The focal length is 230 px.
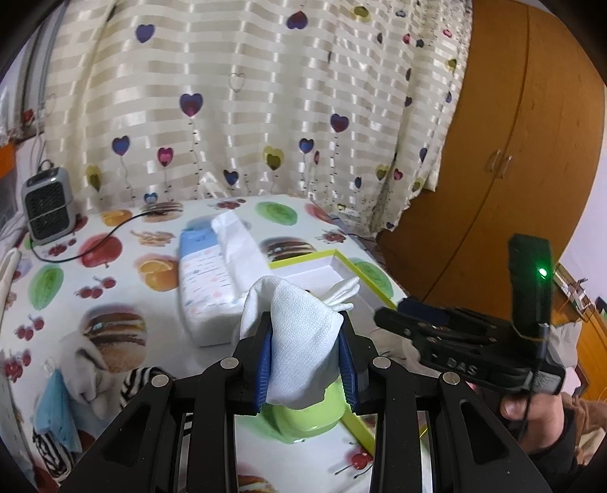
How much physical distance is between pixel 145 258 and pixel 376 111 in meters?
0.816

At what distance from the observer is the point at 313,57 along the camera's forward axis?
441 mm

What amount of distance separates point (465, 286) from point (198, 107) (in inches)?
44.68

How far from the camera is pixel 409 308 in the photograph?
0.720 ft

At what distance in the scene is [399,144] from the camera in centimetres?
81.7

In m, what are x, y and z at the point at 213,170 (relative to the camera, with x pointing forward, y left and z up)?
(0.581, 0.248, 0.242)

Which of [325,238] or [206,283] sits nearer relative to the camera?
[206,283]

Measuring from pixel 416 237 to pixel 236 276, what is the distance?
0.991 meters

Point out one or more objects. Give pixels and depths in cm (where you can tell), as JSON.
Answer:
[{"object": "white sock", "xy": [300, 330], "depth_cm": 9.7}, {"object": "tissue pack", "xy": [213, 277], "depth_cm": 22.4}, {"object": "small heater", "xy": [47, 205]}, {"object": "box", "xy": [342, 258], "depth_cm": 37.7}]

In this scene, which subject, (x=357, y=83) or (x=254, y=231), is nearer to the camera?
(x=254, y=231)

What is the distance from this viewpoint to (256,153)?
0.611 metres

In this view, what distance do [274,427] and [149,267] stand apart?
274mm

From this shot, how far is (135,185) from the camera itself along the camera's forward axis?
1.448ft

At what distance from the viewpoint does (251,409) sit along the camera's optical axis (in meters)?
0.065

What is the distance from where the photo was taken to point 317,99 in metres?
0.540

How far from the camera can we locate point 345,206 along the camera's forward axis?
91.5cm

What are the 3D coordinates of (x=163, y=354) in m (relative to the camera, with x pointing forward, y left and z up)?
(0.205, 0.151, -0.104)

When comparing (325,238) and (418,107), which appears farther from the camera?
(418,107)
